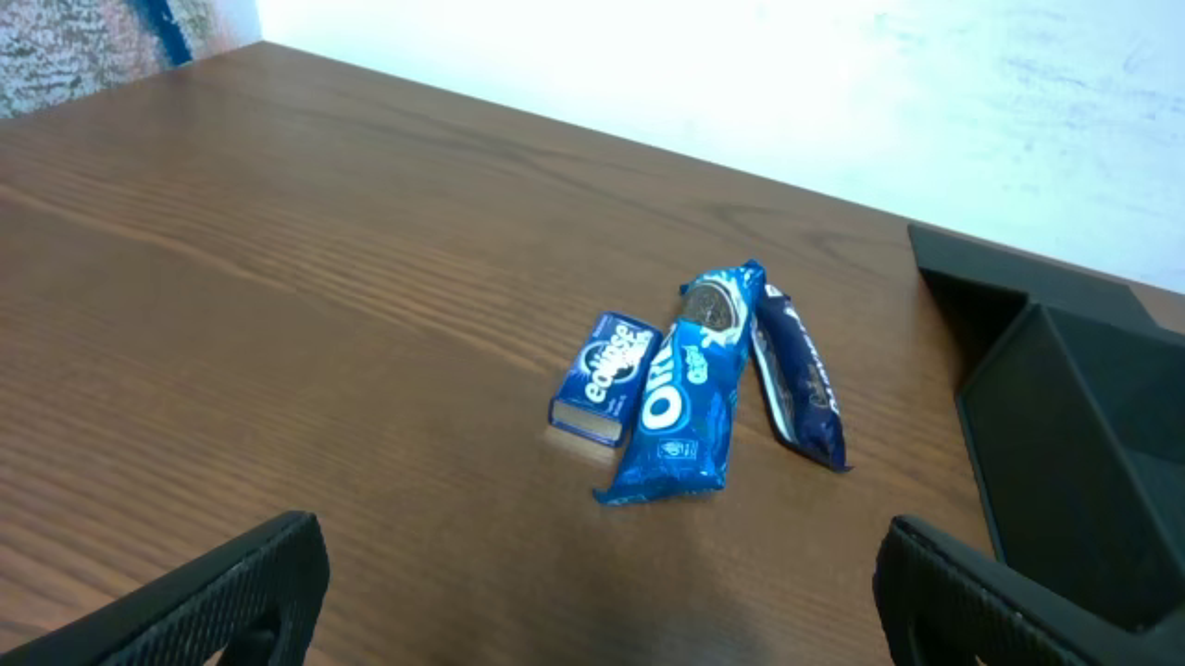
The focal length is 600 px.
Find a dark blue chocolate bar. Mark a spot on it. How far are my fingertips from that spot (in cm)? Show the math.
Where the fingertips would meet: at (591, 546), depth ≈ 9.5 cm
Dark blue chocolate bar: at (595, 404), depth ≈ 29.2 cm
Forward = object depth - fingertip depth = 29.2 - 9.5 = 19.7 cm
Right of the fingertips ≈ 0.0 cm
Down from the fingertips ≈ 0.0 cm
Distance = sqrt(forward^2 + right^2 + down^2) = sqrt(19.7^2 + 0.0^2 + 0.0^2) = 19.7 cm
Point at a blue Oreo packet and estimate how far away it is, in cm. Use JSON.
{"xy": [673, 465], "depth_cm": 26.2}
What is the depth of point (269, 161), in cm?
45.8
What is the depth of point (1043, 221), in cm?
58.1
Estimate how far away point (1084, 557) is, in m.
0.24
